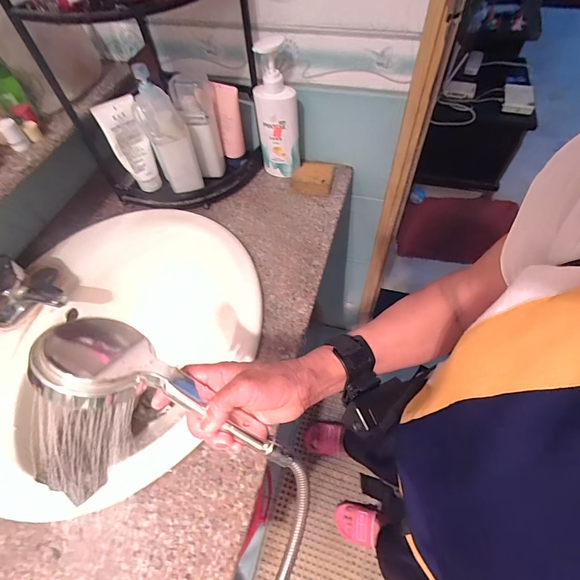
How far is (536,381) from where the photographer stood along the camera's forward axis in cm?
19.2

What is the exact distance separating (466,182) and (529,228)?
5.421 ft

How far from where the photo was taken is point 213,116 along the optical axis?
2.281 ft

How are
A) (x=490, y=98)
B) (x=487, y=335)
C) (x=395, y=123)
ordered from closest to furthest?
(x=487, y=335), (x=395, y=123), (x=490, y=98)

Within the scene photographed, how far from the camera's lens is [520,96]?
144.0 centimetres

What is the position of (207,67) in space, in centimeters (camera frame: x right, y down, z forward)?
(-17.1, -45.8, 70.8)

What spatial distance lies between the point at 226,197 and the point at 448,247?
1156mm

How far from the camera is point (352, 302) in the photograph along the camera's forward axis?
141.4 cm

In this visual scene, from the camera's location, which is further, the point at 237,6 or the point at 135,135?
the point at 135,135

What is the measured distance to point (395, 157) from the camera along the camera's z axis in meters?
0.766

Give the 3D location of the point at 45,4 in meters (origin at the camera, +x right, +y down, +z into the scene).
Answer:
(-0.331, -0.386, 0.464)

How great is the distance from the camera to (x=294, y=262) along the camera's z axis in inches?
25.69

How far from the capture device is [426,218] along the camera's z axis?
5.404 ft

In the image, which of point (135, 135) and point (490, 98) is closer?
point (135, 135)

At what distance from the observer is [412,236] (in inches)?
61.63

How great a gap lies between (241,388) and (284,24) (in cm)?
64.3

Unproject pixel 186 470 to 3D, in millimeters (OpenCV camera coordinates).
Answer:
(-139, 244, 462)

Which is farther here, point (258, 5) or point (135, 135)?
point (135, 135)

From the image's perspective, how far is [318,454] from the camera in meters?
1.171

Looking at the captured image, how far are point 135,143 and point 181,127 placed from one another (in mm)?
123

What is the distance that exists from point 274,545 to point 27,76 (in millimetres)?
1321

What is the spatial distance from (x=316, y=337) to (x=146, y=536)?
3.486ft

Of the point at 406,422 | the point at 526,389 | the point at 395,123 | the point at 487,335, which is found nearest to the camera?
the point at 526,389
